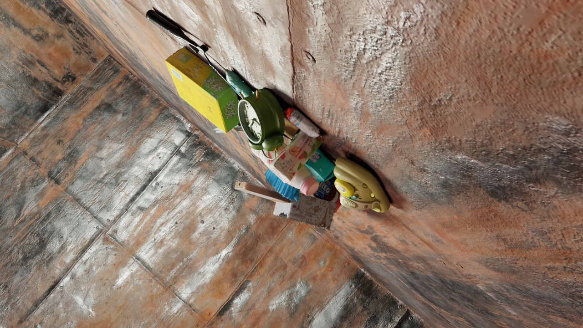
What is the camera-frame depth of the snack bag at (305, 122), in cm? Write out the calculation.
Opposite edges: (285, 109), (322, 139)
Real size parallel to the image plane ≈ 9.8 cm
Size in the image = sqrt((322 - 285)^2 + (139 - 109)^2) = 48 px
Focal length ≈ 420 px
Distance from the camera = focal length * real size / size in the image = 420 * 9.8 / 48 = 85.8 cm
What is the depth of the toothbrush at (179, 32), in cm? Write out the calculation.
Opposite edges: (147, 11), (206, 51)
Real size parallel to the image plane ≈ 16.9 cm
Size in the image = sqrt((206 - 147)^2 + (51 - 11)^2) = 71 px
Distance from the camera = focal length * real size / size in the image = 420 * 16.9 / 71 = 100.0 cm
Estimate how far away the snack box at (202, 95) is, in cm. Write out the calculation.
Opposite edges: (166, 58), (239, 123)
Real size parallel to the image plane ≈ 26.8 cm
Size in the image = sqrt((239 - 166)^2 + (123 - 58)^2) = 98 px
Distance from the camera = focal length * real size / size in the image = 420 * 26.8 / 98 = 114.9 cm
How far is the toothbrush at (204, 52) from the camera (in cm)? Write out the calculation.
Opposite edges: (188, 45), (242, 97)
Real size parallel to the image plane ≈ 18.4 cm
Size in the image = sqrt((242 - 188)^2 + (97 - 45)^2) = 75 px
Distance from the camera = focal length * real size / size in the image = 420 * 18.4 / 75 = 103.0 cm
